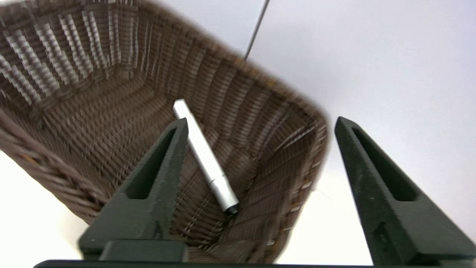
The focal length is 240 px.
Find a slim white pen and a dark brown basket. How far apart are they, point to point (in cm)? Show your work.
Slim white pen: pixel (204, 156), depth ≈ 26.4 cm
Dark brown basket: pixel (93, 112), depth ≈ 27.3 cm
Offset in the image plane ≈ 13.8 cm
Depth offset = 27.3 - 26.4 = 0.9 cm
Straight-line distance = sqrt(offset in the image plane^2 + depth offset^2) = sqrt(13.8^2 + 0.9^2) = 13.8 cm
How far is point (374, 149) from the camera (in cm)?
9.8
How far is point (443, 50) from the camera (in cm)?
17.2
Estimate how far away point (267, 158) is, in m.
0.285
